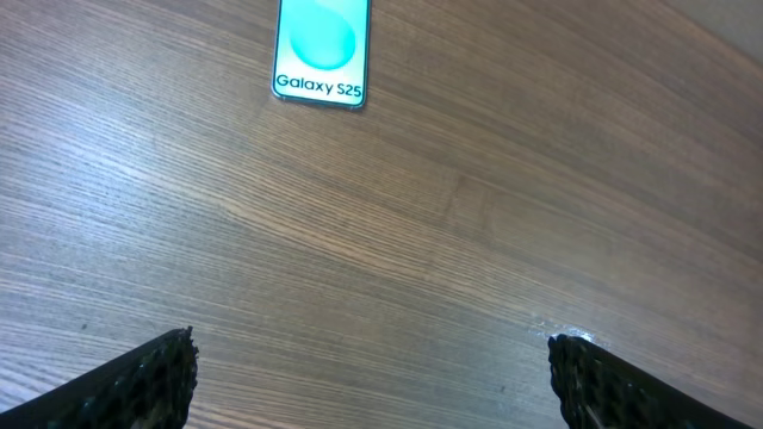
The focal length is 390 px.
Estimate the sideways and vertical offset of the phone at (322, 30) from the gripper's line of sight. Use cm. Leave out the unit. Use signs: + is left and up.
(4.6, 7.0)
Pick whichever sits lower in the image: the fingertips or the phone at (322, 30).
the fingertips
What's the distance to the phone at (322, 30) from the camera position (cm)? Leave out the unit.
29.5
